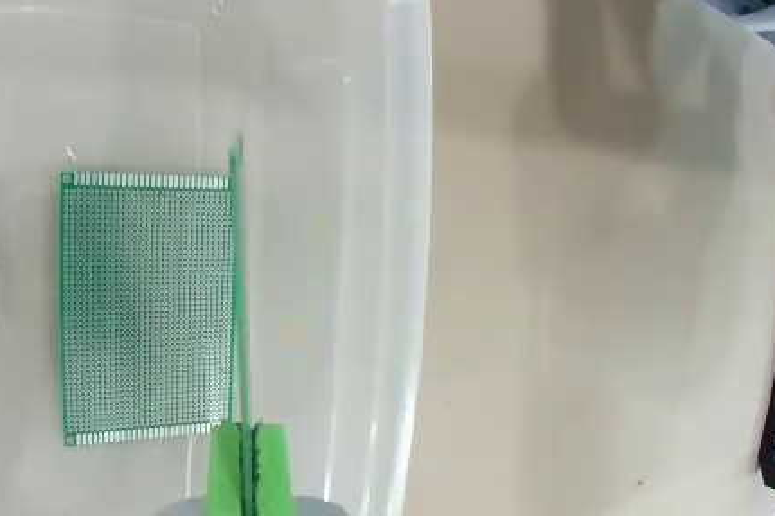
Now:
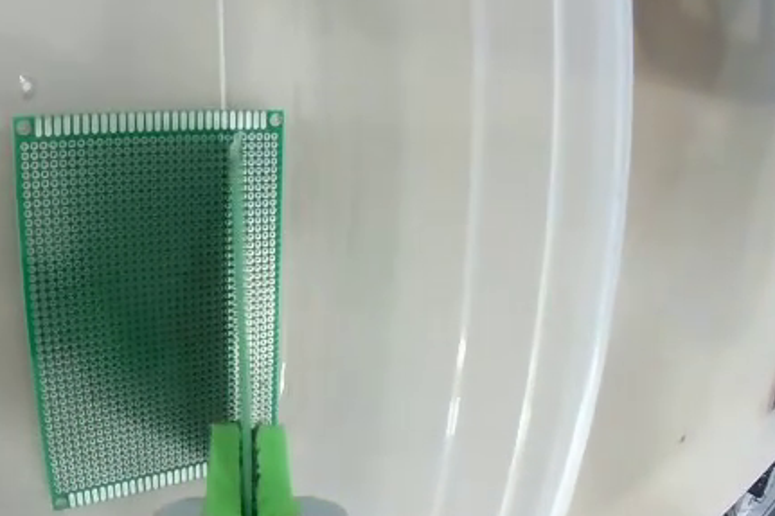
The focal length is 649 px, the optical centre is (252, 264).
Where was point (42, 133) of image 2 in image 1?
[78, 183]
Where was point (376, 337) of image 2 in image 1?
[314, 347]
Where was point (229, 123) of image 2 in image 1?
[202, 183]
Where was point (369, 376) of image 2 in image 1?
[309, 378]
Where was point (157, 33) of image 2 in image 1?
[155, 123]
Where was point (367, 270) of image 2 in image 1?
[306, 295]
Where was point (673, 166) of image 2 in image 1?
[603, 228]
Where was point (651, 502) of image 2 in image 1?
out of view
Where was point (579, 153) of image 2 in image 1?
[400, 194]
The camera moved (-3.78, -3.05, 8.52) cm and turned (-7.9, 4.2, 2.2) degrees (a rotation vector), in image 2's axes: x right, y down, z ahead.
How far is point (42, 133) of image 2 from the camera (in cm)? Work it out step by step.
Same point in image 1: (78, 183)
Lens distortion: too large to triangulate
Estimated depth: about 16.5 cm
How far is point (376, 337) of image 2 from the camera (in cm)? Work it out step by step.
Same point in image 1: (314, 347)
Lens distortion: small
With the camera's turn undone = (314, 347) rotated by (7.9, -4.2, -2.2) degrees = (267, 255)
Shift in x = 267 - 376 = -109 px
Pixels from centre = 267 - 252 = 15 px
Depth = (focal length * move right - pixels from centre * move ahead) / shift = (649 * (-3.78) - 15 * 8.52) / (-109) = (-2453.22 - 127.8) / (-109) = -2581.02 / (-109) = 23.7 cm
